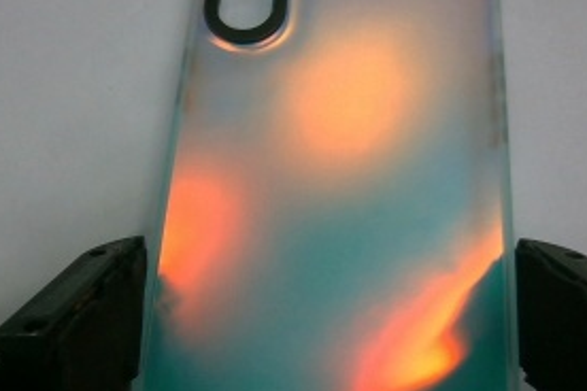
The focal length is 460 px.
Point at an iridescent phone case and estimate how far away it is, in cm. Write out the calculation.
Pixel: (330, 368)
Edges: (160, 250), (505, 250)
Size in the image = 505 - 160 = 345 px
Physical size ≈ 6.5 cm
Depth = focal length · physical size / size in the image = 460 · 6.5 / 345 = 8.7 cm
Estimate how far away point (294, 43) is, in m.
0.097
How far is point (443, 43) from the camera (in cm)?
10.1
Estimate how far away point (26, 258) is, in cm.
10.5
